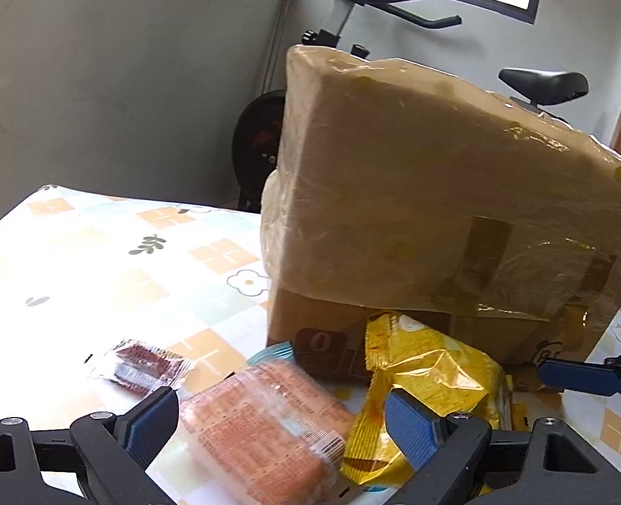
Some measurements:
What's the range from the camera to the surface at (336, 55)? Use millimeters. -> about 196 mm
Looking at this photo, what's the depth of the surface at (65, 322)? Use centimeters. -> about 29.4 cm
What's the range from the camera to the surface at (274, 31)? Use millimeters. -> about 1445 mm
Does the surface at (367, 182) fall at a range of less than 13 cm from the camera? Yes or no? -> no
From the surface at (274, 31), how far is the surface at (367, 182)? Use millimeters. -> about 1496 mm
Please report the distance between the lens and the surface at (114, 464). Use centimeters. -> about 6.8 cm
